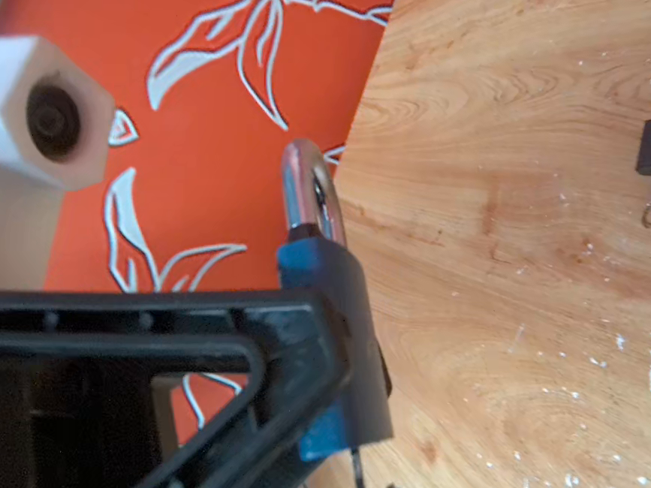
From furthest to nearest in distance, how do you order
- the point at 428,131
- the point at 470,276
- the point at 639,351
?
the point at 428,131, the point at 470,276, the point at 639,351

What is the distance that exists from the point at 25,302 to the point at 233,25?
0.627m

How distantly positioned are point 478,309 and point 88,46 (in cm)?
51.8

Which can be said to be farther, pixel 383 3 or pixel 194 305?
pixel 383 3

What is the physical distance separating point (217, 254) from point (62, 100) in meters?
0.555

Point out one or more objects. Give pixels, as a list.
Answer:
- thin metal key (356, 468)

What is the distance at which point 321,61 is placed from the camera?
69.7 cm

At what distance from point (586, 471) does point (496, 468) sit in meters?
0.063

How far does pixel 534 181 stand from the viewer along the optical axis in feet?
1.133

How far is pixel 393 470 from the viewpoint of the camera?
396 mm

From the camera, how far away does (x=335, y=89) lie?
711mm

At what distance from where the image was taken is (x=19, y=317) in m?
0.090

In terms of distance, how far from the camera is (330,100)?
2.334 ft

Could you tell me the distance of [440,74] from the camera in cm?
50.4

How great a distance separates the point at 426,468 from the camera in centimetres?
36.4

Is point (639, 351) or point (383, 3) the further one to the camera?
point (383, 3)

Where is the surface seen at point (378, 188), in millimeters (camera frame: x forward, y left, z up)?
(553, -60, 58)

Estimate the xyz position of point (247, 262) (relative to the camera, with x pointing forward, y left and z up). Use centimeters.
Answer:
(71.2, 10.3, -2.3)
